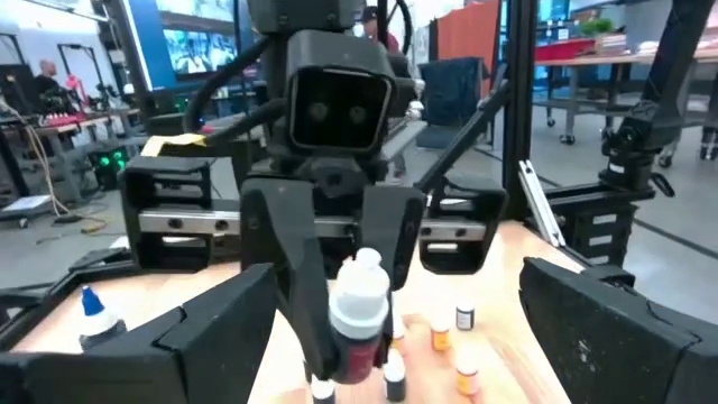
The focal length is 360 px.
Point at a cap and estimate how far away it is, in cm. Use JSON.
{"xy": [93, 306], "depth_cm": 29.4}
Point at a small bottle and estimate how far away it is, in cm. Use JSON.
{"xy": [103, 326], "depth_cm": 29.6}
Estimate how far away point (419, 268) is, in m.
0.497
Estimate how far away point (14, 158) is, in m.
3.234
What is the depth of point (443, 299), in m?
0.430
